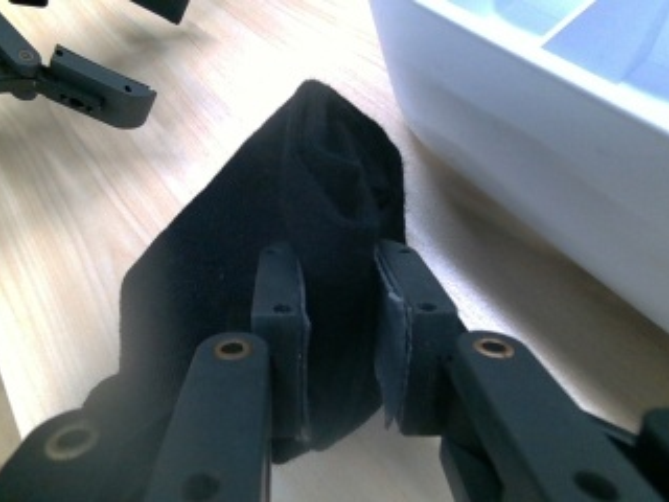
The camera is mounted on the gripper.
**What distance is the point at [174, 84] from the camera at, in cm?**
roughly 22.8 centimetres

**Compare the depth of the point at [651, 70] and the black cloth at [312, 176]. Which is farther?**
the point at [651, 70]

**How far away does the white compartment box at [571, 157] sit from the point where this was shot, in cm?**
roughly 9.9 centimetres

**distance camera the point at [417, 323]
Measure in cm.**
roughly 7.3 centimetres

**Camera distance of the point at [467, 473], in cm?**
roughly 6.6 centimetres

